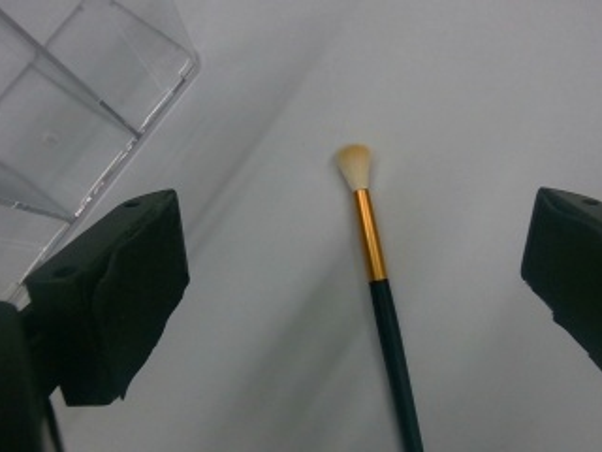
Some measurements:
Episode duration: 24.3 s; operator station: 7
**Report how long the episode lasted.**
The episode lasted 24.3 s.

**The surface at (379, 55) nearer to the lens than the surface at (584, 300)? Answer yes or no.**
no

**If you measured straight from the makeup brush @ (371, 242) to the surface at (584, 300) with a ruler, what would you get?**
A straight line from the makeup brush @ (371, 242) to the surface at (584, 300) would be 8.7 cm long.

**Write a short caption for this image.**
Brush lying between open gripper jaws

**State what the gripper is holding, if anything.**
Nothing

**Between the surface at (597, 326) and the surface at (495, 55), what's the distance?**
The Euclidean distance from the surface at (597, 326) to the surface at (495, 55) measures 14.0 cm.

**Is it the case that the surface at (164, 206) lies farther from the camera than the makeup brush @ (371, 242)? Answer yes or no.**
no

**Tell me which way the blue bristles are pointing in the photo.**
The bristles are actually cream-coloured, and they point toward the top of the photo.

